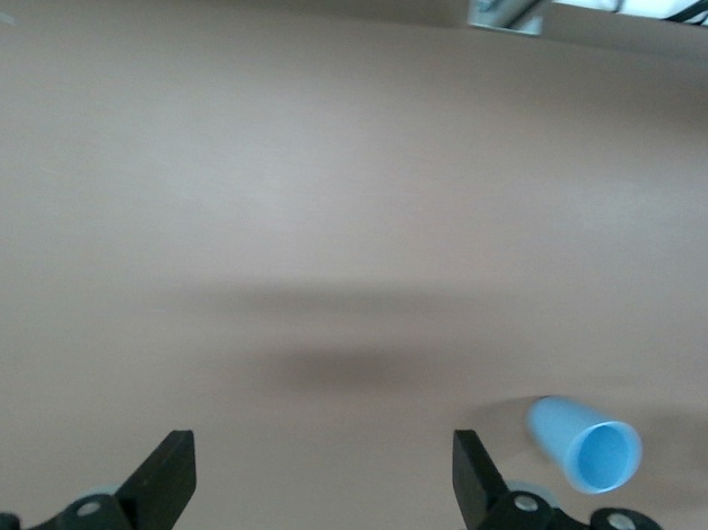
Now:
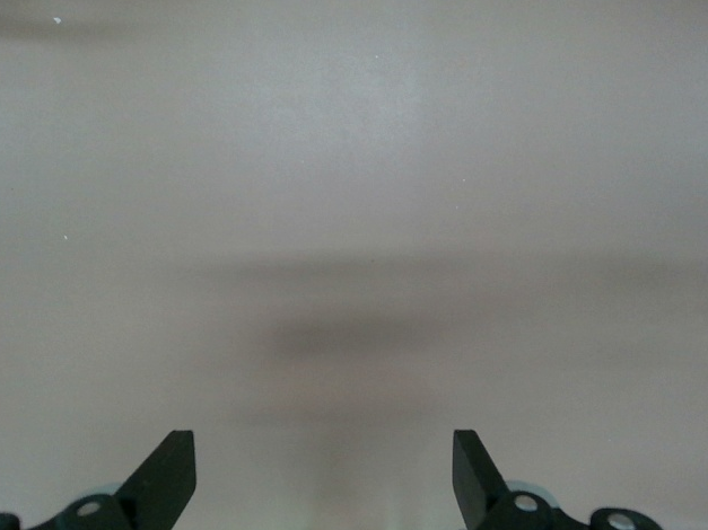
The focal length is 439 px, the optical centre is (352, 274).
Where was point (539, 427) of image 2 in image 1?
out of view
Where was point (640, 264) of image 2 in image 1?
[359, 411]
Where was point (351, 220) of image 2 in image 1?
[21, 356]
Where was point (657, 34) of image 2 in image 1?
[352, 185]
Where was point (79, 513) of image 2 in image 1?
on the gripper
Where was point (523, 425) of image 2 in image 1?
out of view
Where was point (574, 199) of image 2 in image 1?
[280, 342]
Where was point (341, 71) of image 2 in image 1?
[4, 195]
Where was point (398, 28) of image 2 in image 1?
[71, 156]
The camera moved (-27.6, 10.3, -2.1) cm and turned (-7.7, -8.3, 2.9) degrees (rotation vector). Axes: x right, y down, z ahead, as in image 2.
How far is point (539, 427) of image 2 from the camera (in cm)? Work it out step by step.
Match in image 1: out of view, so can't triangulate
Depth ≈ 61.6 cm
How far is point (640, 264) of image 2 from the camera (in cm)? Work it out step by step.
Match in image 1: (359, 411)
Lens distortion: small
Without the rotation = (359, 411) rotated by (7.7, 8.3, -2.9) degrees = (427, 348)
Disparity in x = 427 - 640 = -213 px
Pixels from centre = 427 - 352 = 75 px
Depth = (focal length · move right - pixels from centre · move ahead) / disparity = (439 · (-27.6) - 75 · (-2.1)) / (-213) = (-12116.4 - (-157.5)) / (-213) = -11958.9 / (-213) = 56.1 cm
